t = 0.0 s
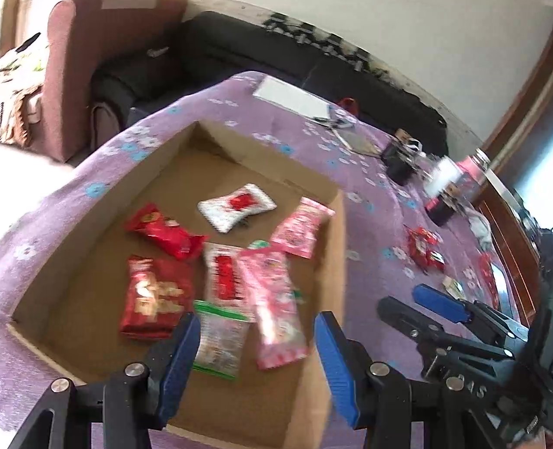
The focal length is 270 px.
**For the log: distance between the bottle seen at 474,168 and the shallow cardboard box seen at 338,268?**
0.660 m

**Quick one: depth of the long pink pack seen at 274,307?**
0.196 m

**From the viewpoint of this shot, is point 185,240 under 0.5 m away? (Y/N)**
Y

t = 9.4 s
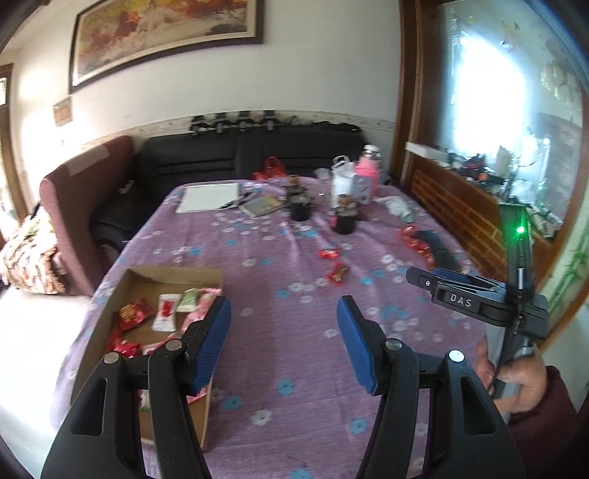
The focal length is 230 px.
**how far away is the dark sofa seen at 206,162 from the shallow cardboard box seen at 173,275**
1.329 m

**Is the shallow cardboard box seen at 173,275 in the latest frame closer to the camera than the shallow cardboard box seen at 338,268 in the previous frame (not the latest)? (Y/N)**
N

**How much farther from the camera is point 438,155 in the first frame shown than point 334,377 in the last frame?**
1.273 m

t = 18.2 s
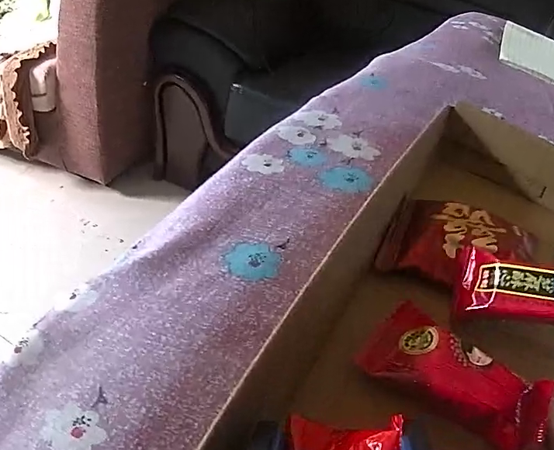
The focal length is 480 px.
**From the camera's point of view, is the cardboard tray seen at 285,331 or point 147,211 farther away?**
Point 147,211

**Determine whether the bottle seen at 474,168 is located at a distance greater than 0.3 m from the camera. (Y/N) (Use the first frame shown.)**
Y

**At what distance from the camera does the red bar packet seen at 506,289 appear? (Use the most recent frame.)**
0.161 m

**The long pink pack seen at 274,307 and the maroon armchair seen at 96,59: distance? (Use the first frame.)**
1.394 m

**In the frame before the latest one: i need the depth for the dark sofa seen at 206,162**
1.506 m

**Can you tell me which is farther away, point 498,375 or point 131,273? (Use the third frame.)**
Point 131,273

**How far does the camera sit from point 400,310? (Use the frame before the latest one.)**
0.363 m

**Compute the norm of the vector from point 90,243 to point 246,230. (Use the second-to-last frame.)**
1.278 m

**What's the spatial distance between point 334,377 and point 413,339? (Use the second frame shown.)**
0.153 m

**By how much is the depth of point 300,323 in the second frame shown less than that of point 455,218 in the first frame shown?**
0.249 m

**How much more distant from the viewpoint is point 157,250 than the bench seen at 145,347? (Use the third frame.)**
0.035 m

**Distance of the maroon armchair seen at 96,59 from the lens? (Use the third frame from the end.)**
0.885 m

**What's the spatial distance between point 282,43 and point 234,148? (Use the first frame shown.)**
1.394 m

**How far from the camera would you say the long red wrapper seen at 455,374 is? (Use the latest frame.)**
0.141 m

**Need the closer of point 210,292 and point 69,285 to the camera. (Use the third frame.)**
Point 210,292

